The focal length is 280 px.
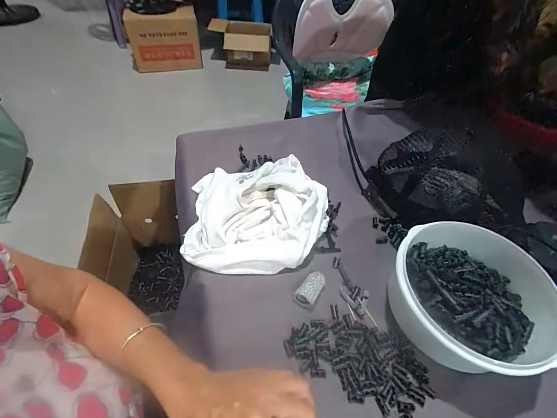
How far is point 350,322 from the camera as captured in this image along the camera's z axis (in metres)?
0.332

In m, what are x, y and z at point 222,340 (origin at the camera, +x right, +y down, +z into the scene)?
(-0.078, 0.181, 0.382)

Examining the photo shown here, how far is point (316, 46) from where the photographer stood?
94.7 centimetres

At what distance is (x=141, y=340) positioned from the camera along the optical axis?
0.289 meters

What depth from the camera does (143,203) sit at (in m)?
0.806

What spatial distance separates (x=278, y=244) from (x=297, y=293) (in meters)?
0.066

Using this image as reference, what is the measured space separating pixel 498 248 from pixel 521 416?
0.170 m

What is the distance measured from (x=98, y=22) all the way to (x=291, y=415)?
9.161 ft

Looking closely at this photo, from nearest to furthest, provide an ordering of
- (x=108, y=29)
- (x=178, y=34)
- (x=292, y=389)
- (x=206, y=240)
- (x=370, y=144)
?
(x=292, y=389), (x=206, y=240), (x=370, y=144), (x=178, y=34), (x=108, y=29)

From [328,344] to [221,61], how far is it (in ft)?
6.461

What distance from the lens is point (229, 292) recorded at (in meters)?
0.385

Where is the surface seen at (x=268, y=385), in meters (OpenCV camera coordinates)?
(-0.009, 0.163, 0.256)

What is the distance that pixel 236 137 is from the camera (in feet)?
1.887

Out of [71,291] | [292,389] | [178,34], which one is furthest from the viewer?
[178,34]

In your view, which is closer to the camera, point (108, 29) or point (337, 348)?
point (337, 348)

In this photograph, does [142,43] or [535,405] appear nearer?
[535,405]

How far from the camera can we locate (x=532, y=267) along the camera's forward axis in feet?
1.012

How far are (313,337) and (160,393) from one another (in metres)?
0.164

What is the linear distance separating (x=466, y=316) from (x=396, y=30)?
54.1 centimetres

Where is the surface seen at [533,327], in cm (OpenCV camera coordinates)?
(27.4, 12.8, 29.8)

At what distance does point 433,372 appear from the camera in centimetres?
30.0

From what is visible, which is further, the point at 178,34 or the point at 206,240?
the point at 178,34

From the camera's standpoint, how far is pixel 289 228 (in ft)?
1.203
